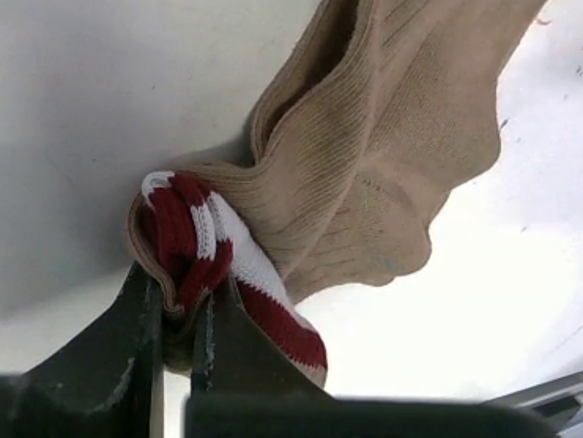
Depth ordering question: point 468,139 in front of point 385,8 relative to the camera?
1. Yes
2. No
2
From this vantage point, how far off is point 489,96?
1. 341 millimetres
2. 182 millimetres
2
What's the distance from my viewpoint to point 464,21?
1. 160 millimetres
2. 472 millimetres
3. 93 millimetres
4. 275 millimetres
1
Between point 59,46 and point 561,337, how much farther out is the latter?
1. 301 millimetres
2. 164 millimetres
1
